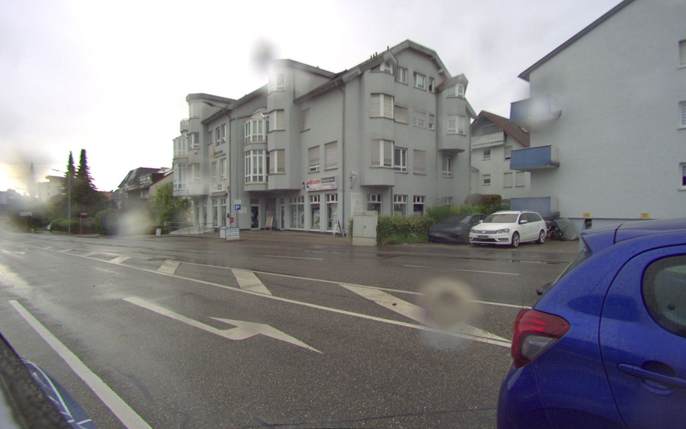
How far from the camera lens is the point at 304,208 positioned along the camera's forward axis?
30.4 metres

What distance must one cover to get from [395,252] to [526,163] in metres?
9.40

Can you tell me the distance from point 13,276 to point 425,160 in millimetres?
23385

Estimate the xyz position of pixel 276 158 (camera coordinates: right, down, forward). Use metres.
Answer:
(-4.41, -3.79, 25.56)

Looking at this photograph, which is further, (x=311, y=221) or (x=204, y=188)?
(x=204, y=188)

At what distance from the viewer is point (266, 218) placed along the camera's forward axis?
29952 millimetres

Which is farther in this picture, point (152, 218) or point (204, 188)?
point (152, 218)

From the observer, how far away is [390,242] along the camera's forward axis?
16.2 meters

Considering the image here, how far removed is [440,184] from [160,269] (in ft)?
71.2

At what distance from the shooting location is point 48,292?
7.63 metres

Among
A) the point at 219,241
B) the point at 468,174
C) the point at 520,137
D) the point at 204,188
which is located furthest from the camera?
the point at 520,137

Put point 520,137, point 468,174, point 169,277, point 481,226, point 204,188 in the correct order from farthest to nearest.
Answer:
point 520,137, point 204,188, point 468,174, point 481,226, point 169,277

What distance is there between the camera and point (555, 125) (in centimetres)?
1943

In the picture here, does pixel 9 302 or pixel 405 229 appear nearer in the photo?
pixel 9 302

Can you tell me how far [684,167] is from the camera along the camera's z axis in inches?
612

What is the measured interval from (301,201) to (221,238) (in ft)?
20.0

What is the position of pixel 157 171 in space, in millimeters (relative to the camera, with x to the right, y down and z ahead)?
(-37251, -8402, 73669)

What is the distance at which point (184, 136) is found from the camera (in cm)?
3448

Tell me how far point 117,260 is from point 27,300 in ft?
23.7

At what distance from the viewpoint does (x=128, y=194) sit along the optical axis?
66.1 m

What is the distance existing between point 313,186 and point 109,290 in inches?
689

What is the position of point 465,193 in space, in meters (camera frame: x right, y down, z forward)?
(10.62, -1.58, 29.55)

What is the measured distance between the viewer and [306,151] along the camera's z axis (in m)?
25.3
